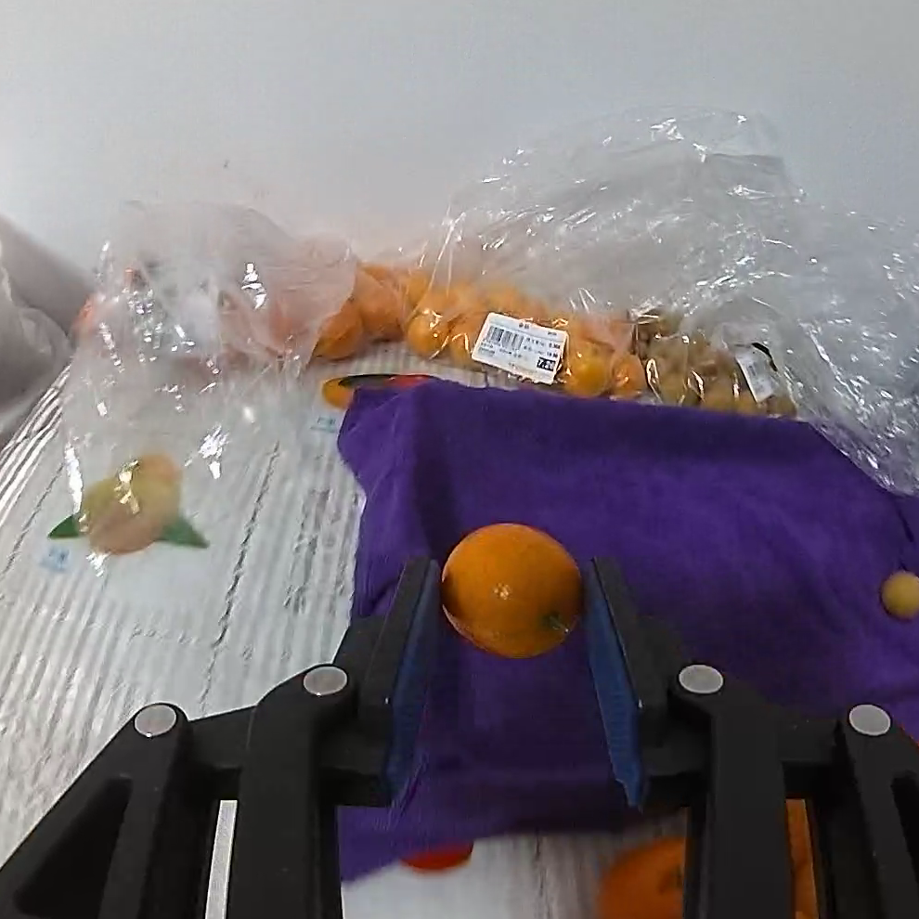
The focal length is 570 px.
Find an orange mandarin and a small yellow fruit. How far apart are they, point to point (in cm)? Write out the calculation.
Orange mandarin: pixel (509, 588), depth ≈ 10.9 cm
Small yellow fruit: pixel (903, 593), depth ≈ 25.1 cm
Difference in the image plane ≈ 22.5 cm
Depth difference = 25.1 − 10.9 = 14.2 cm
Distance = √(difference in the image plane² + depth difference²) = √(22.5² + 14.2²) = 26.6 cm
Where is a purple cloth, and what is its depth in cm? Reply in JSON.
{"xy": [659, 508], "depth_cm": 30.4}
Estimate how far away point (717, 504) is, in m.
0.314
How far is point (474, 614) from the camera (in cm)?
11.0
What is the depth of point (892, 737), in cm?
5.8
